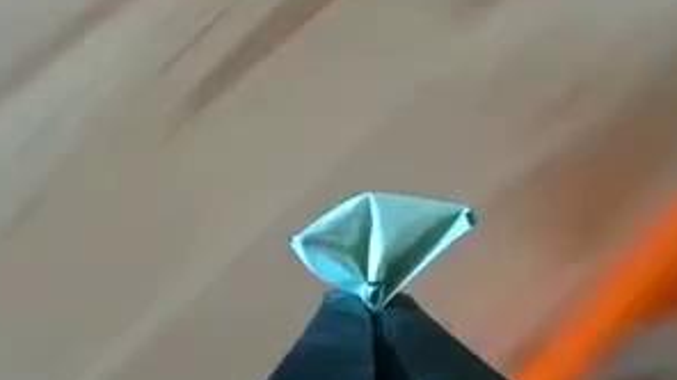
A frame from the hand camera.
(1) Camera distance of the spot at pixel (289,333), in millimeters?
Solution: ~246 mm
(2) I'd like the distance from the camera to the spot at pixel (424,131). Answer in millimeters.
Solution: ~273 mm
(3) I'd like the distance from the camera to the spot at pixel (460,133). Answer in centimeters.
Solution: ~27.6 cm
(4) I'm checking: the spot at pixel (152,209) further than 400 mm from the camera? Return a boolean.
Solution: false
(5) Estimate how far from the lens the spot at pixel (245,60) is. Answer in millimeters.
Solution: ~261 mm
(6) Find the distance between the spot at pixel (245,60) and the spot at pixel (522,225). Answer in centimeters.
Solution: ~11.7 cm
